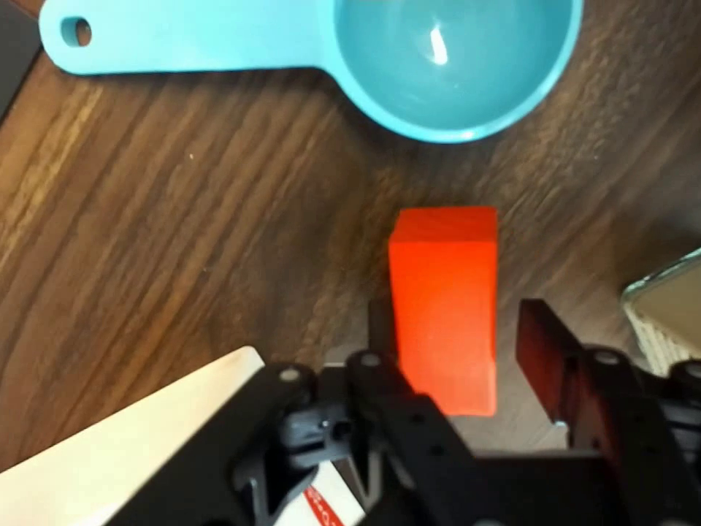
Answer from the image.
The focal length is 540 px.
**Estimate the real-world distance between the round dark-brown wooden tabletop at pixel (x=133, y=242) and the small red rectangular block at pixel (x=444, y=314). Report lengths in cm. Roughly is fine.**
10

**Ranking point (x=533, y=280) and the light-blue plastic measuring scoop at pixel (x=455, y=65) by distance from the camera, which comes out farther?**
point (x=533, y=280)

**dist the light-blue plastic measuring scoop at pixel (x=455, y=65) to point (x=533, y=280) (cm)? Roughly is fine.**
8

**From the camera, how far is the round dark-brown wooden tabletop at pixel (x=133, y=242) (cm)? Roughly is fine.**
18

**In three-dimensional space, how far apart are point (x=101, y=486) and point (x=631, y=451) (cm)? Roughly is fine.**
13

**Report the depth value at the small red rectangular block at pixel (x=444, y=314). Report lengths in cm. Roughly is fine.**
15

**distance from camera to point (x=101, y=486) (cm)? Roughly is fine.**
15

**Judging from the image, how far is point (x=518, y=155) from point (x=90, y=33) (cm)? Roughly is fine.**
13

